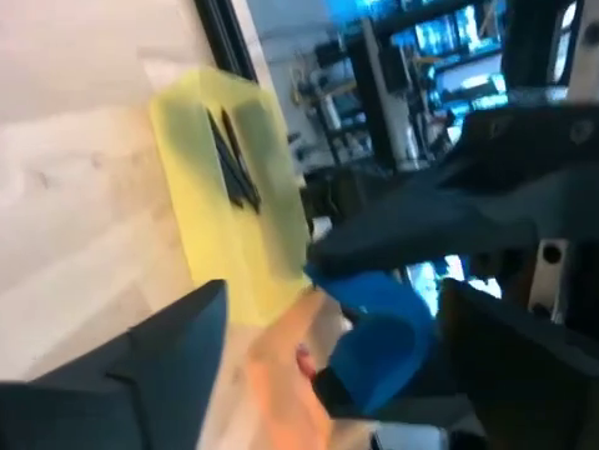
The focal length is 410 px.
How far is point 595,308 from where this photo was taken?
0.12m

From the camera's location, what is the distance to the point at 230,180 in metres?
0.50

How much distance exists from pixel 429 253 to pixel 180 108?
1.150 feet

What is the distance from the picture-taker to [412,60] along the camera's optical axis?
1.02m

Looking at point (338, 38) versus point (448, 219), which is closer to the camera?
point (448, 219)

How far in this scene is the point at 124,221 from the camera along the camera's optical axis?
34.2cm

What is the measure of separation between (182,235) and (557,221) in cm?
36.2

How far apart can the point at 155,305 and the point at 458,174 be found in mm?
307

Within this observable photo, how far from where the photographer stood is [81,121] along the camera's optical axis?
321 millimetres

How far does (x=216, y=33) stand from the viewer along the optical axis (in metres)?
0.53

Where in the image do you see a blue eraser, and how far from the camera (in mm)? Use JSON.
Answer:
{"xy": [381, 328], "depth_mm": 101}

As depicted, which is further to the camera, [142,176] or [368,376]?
[142,176]

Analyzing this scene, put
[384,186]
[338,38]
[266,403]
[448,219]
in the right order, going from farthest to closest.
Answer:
1. [338,38]
2. [384,186]
3. [266,403]
4. [448,219]

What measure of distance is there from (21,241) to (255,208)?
1.026 ft

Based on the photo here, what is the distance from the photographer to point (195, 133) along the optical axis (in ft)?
1.27

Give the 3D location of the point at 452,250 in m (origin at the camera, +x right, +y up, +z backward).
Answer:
(0.035, -0.006, -0.093)

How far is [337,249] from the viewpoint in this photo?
0.09 meters

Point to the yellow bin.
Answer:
(236, 188)

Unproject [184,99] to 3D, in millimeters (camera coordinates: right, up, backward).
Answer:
(-110, 120, -386)
